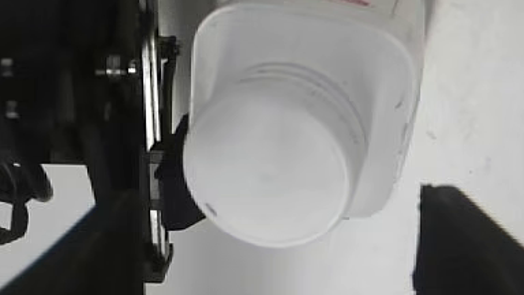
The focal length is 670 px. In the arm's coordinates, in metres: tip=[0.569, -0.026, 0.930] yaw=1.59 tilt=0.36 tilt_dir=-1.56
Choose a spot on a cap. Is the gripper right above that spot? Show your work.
Cap: at (268, 168)
Where the gripper would land: (327, 158)
Gap right in the picture ≈ -0.013 m
Gap up in the picture ≈ -0.005 m
Picture right, in the arm's axes = (cos(yaw), sin(yaw)) = (cos(1.59), sin(1.59)) = (-0.019, 1.000)
Picture up, in the arm's axes = (-sin(yaw), cos(yaw)) = (-1.000, -0.019)
Move = gap right × picture right + gap up × picture up = -0.013 × (-0.019, 1.000) + (-0.005) × (-1.000, -0.019) = (0.005, -0.013) m
Goal = tip + move = (0.569, -0.026) + (0.005, -0.013) = (0.574, -0.039) m
Distance to move = √(0.005² + (-0.013)²) = 0.014 m
Lined up (within 0.02 m)? 0.014 < 0.02, so yes
